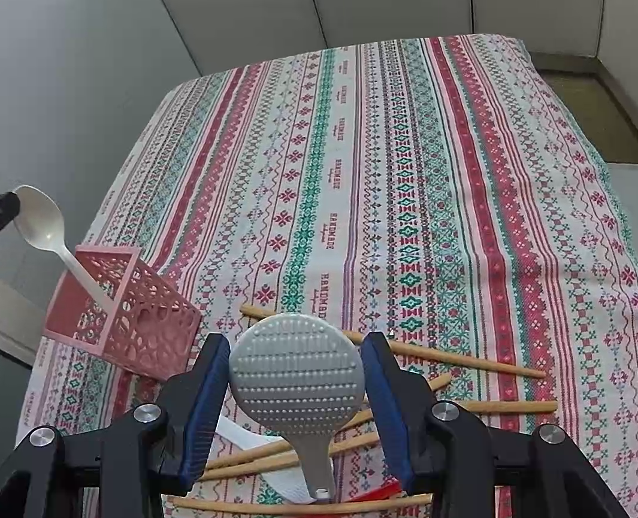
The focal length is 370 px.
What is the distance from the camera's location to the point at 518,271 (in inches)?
10.09

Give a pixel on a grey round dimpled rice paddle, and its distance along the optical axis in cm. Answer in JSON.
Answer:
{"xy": [295, 376], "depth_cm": 11.1}

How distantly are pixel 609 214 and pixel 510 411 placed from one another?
8.20 inches

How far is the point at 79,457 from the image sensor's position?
0.061 m

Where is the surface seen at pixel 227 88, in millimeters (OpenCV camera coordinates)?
(-141, -267, 521)

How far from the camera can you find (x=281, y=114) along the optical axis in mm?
448

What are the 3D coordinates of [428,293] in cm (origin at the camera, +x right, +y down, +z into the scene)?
(8.4, 2.7, 27.3)

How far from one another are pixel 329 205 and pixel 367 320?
0.124 meters

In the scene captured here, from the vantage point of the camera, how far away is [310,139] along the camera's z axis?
40.5 centimetres

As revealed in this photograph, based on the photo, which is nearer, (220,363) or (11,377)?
(220,363)

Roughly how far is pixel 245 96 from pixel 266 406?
1.582ft

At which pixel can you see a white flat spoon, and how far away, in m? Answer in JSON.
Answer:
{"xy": [253, 443], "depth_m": 0.240}

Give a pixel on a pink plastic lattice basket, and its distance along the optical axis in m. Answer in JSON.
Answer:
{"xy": [127, 313], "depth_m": 0.214}

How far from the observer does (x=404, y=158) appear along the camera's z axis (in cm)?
35.8

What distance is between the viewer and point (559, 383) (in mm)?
210

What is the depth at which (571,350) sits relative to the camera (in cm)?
21.8

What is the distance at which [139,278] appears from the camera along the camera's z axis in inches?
8.95

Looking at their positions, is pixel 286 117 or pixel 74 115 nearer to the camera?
pixel 286 117

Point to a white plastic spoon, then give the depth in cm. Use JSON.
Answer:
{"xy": [41, 219], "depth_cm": 21.5}

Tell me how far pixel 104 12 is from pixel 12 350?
0.722 meters

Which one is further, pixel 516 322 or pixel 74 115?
pixel 74 115
